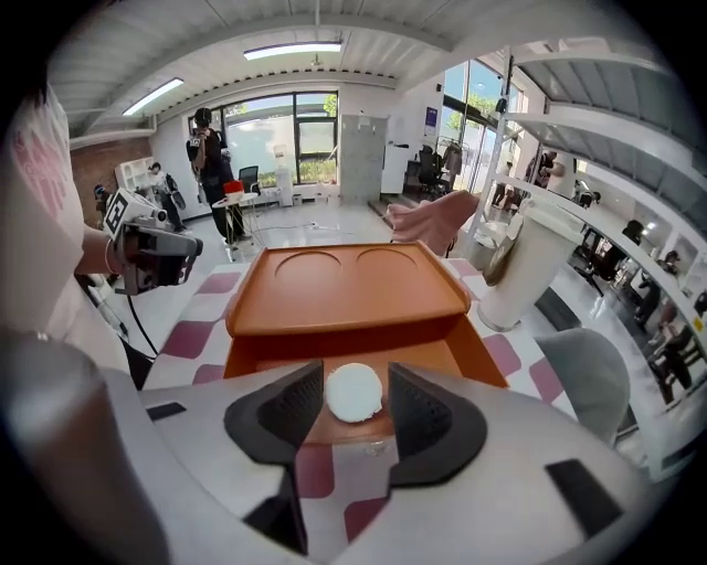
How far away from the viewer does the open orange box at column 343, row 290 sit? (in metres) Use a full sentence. The camera is separated from the open orange box at column 343, row 290 by 0.169 meters.
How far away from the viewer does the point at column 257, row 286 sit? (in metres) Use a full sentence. The camera is separated from the point at column 257, row 286 by 0.166 meters.
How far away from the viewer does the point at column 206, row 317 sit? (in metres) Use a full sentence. The camera is separated from the point at column 206, row 317 by 0.207 meters.
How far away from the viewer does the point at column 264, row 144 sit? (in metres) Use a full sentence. The camera is separated from the point at column 264, row 144 by 2.827 meters.
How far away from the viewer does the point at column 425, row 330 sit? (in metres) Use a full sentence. The camera is separated from the point at column 425, row 330 by 0.202 meters.
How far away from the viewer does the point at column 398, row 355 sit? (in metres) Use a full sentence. The camera is separated from the point at column 398, row 355 by 0.188 meters.
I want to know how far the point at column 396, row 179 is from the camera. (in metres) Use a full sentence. The point at column 396, row 179 appears at a camera distance of 3.292 meters.
